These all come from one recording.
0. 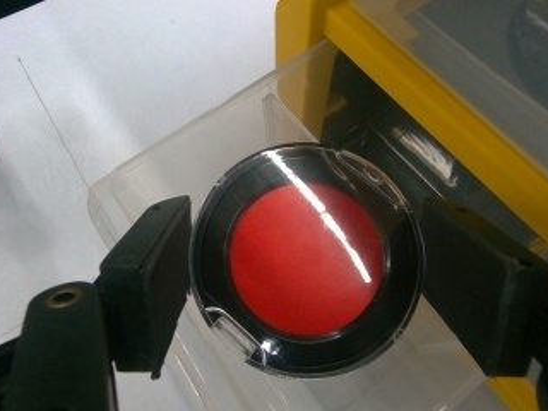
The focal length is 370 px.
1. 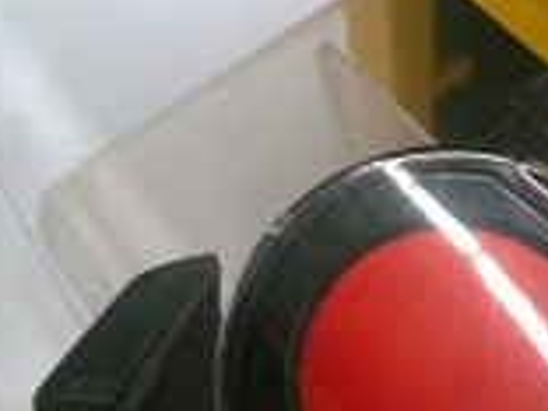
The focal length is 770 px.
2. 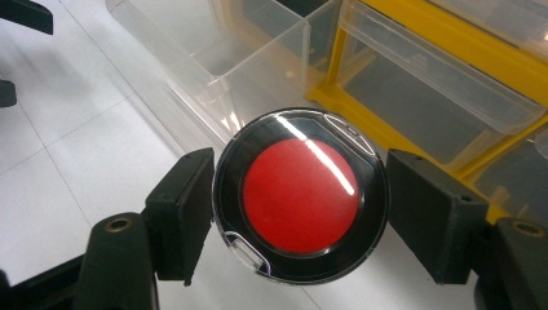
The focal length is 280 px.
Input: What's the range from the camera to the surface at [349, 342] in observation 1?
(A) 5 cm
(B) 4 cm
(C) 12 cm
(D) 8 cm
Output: (D) 8 cm
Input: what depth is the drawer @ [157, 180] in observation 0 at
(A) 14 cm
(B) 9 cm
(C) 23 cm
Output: (A) 14 cm
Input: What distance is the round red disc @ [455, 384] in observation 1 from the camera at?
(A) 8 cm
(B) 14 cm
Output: (A) 8 cm
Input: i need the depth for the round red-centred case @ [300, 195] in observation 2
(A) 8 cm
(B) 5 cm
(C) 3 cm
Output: (A) 8 cm
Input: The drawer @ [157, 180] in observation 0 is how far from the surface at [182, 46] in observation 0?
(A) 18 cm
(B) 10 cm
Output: (A) 18 cm
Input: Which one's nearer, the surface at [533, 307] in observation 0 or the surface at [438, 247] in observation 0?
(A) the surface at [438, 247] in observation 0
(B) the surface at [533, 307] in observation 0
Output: (B) the surface at [533, 307] in observation 0
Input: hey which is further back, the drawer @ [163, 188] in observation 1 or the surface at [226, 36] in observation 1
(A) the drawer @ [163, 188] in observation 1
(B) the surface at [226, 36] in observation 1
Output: (B) the surface at [226, 36] in observation 1
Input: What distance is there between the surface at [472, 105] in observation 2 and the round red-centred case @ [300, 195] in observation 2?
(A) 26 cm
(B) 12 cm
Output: (B) 12 cm
